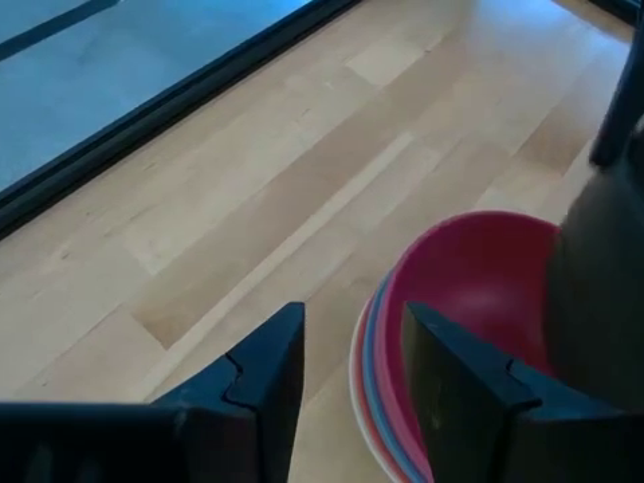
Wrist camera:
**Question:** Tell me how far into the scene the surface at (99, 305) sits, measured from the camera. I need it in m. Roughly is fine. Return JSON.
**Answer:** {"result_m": 0.30}

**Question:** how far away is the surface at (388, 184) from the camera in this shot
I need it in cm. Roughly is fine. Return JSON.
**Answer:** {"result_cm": 38}

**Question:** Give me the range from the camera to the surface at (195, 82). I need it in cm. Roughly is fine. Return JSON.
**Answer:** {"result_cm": 39}

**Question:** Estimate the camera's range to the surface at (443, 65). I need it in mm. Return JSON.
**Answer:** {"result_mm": 469}

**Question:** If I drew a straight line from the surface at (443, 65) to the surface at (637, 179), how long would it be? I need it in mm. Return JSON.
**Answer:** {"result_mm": 383}

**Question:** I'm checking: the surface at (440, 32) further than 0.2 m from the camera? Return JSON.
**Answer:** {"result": true}

